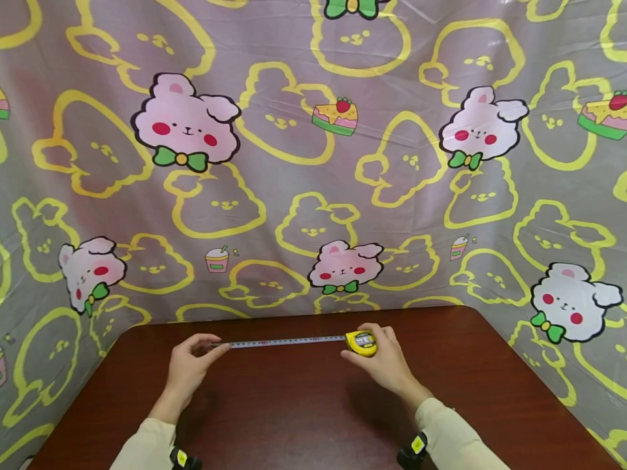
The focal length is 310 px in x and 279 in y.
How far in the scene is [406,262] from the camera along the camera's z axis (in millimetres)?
784

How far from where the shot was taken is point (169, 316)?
2.799 feet

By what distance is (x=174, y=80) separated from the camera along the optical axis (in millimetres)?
560

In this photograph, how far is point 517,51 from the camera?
609mm

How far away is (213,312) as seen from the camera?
33.75 inches

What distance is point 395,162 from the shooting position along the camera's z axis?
2.136 feet

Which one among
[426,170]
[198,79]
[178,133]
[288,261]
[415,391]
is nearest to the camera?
[415,391]

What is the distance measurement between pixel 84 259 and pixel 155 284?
162 millimetres

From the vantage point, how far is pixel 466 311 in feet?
3.003

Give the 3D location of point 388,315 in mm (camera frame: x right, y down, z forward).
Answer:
(219, 259, 886)

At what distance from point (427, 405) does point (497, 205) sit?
1.818ft

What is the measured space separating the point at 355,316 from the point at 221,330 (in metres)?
0.380

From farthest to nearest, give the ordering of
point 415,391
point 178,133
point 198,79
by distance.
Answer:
1. point 178,133
2. point 198,79
3. point 415,391

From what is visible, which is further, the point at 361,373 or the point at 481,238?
the point at 481,238

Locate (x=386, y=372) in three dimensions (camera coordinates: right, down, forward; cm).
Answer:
(12.6, 26.2, 52.4)

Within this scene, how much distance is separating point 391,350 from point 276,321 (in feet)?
1.363

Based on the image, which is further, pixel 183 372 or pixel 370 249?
pixel 370 249

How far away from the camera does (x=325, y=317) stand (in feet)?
2.904

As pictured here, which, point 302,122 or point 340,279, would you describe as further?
point 340,279

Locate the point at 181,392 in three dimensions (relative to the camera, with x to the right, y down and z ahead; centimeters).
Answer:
(-21.2, 28.2, 50.2)

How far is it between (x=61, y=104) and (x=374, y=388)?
862 millimetres

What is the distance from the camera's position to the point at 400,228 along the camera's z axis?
722 mm

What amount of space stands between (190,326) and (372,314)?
517mm
